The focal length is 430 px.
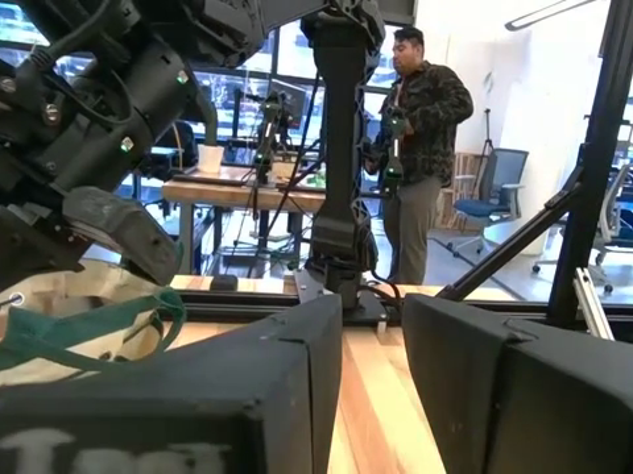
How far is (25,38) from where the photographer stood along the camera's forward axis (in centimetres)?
395.7

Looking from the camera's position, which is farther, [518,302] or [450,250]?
[450,250]

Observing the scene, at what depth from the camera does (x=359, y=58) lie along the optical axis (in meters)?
0.51

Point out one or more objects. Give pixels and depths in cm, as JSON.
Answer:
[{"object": "table", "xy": [207, 192], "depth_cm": 178.6}]

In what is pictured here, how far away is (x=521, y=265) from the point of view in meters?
4.10

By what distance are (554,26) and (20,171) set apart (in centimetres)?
496.1

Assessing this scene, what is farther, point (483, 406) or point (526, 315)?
point (526, 315)

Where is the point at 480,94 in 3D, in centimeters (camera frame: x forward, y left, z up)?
(449.2, -175.7, 152.9)

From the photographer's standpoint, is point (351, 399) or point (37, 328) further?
point (351, 399)

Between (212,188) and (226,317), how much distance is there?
1.29 meters

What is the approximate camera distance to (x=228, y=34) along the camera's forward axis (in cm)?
30.2

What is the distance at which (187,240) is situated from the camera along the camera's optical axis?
6.137 feet

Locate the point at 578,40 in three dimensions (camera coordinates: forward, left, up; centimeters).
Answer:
(393.8, -249.2, 187.7)

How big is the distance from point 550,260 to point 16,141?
14.886 ft

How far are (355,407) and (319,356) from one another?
399mm

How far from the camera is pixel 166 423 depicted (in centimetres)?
3.5

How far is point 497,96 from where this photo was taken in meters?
4.49

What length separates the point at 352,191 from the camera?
0.57 metres
